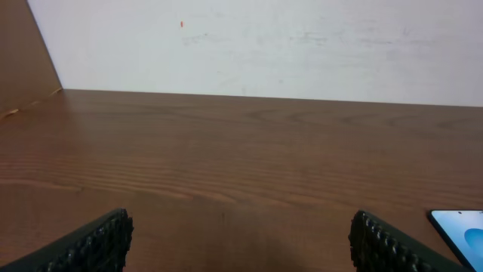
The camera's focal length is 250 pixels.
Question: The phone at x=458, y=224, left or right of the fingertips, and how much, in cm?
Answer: 25 cm right

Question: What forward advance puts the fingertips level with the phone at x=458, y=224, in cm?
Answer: 14 cm

